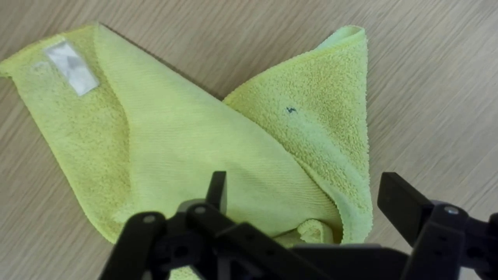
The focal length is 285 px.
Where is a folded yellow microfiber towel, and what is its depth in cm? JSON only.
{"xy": [186, 135], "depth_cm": 18.7}
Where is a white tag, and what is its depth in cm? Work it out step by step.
Position in the image: (71, 66)
Endpoints: (62, 74), (83, 58)
Size in pixels = sqrt((83 - 62)**2 + (74 - 58)**2) = 26 px
Actual size ~ 1.8 cm
Depth = focal length * actual size / size in pixels = 285 * 1.8 / 26 = 19.7 cm
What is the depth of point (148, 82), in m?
0.192
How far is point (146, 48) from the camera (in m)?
0.207
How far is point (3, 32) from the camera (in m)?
0.196
